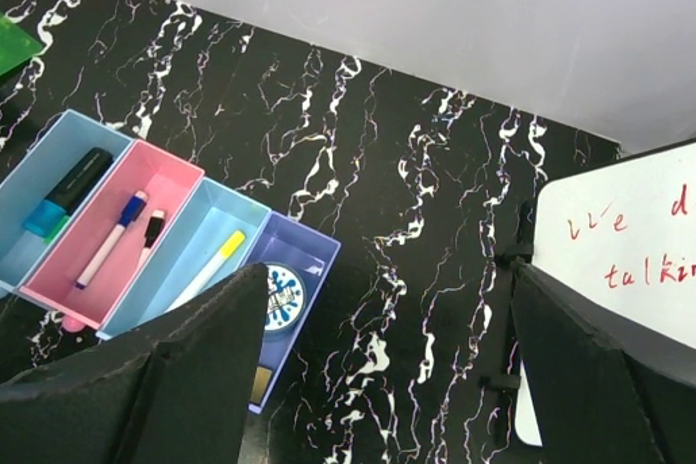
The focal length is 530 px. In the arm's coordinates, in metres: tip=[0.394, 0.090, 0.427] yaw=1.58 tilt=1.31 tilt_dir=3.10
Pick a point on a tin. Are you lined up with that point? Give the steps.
Tin: at (279, 298)
Spot straight below the gripper: (310, 402)
Error right in the picture ≈ -0.036 m
Error up in the picture ≈ 0.081 m
Picture right, in the arm's axes = (cos(yaw), sin(yaw)) = (cos(1.58), sin(1.58)) = (-0.009, 1.000)
Picture up, in the arm's axes = (-sin(yaw), cos(yaw)) = (-1.000, -0.009)
Move = error right × picture right + error up × picture up = -0.036 × (-0.009, 1.000) + 0.081 × (-1.000, -0.009) = (-0.081, -0.037) m
Target = tip + move = (0.394, 0.090) + (-0.081, -0.037) = (0.313, 0.053) m
Length of the move = √((-0.081)² + (-0.037)²) = 0.089 m
Lined up (within 0.02 m)? 0.089 ≥ 0.02, so no
